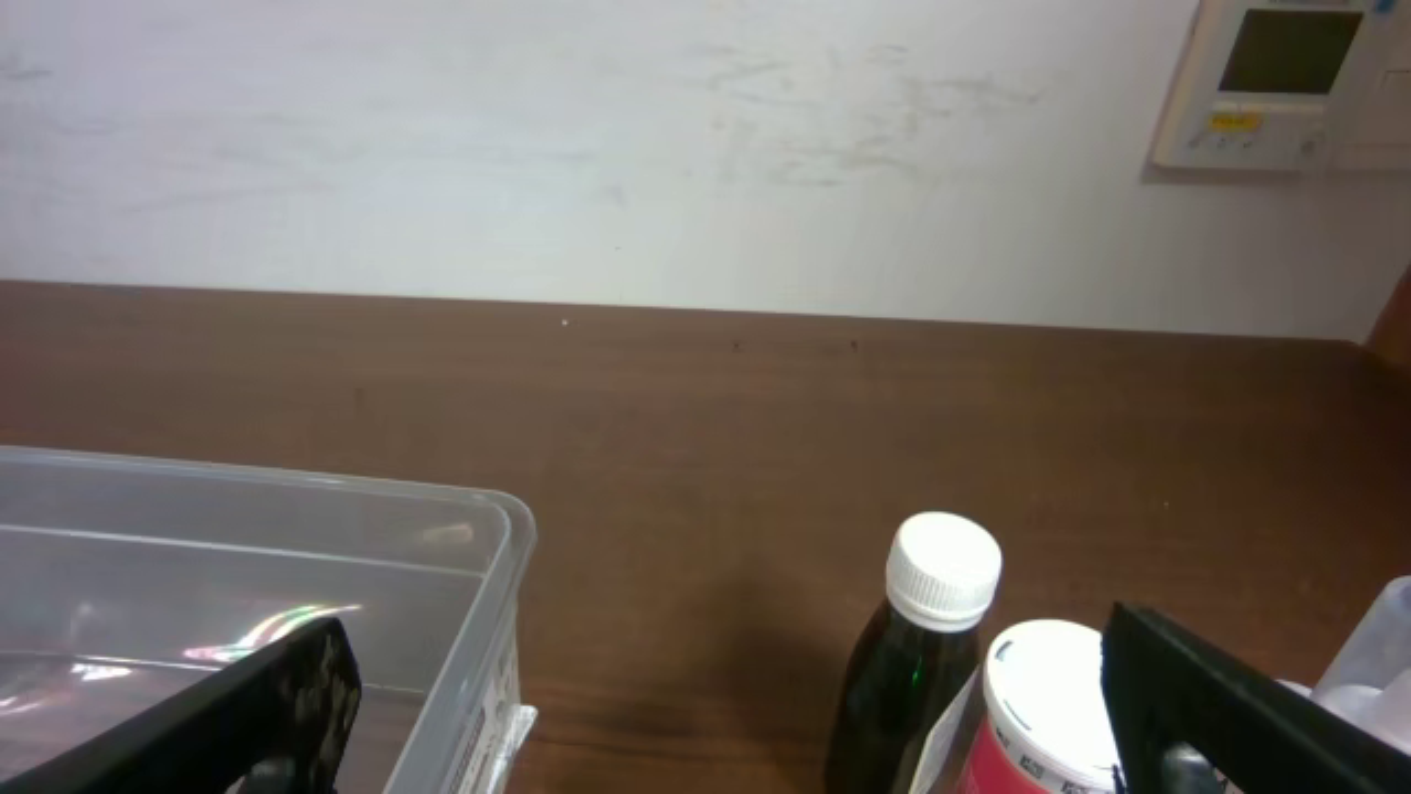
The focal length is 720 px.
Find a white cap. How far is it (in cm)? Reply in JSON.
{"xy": [942, 563], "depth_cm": 19.4}
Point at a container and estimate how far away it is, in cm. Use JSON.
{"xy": [173, 559], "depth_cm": 24.9}
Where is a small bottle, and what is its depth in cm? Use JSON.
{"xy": [913, 660], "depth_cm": 20.5}
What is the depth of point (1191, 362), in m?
0.57
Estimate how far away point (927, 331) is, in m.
0.61
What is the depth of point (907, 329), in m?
0.61
